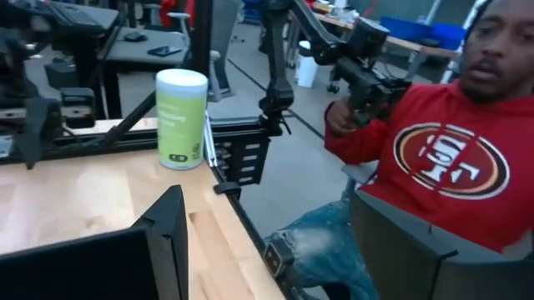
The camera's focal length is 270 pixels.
How far does the disinfecting wipes canister extend at its longest? 9.1 in
Width of the disinfecting wipes canister greater than 6.6 in? Answer yes or no. no
Tell me how far into the scene the disinfecting wipes canister sits, measured from the camera. 21.8 in
